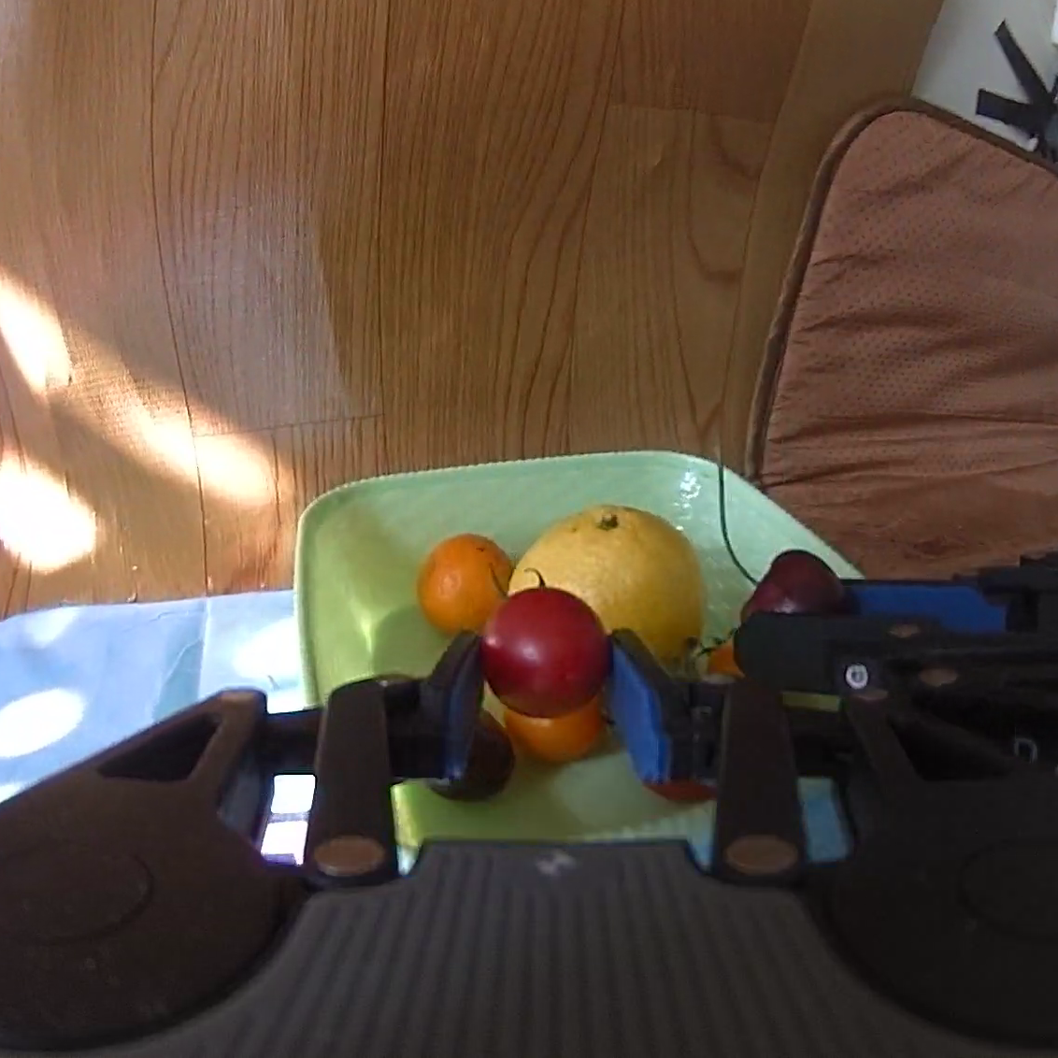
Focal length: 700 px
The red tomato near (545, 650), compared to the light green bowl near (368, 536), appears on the right side in the image.
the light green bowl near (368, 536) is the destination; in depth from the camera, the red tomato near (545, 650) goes farther
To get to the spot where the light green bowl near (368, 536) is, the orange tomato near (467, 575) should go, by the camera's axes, 1.6 inches to the left, 0.5 inches up and 0.7 inches forward.
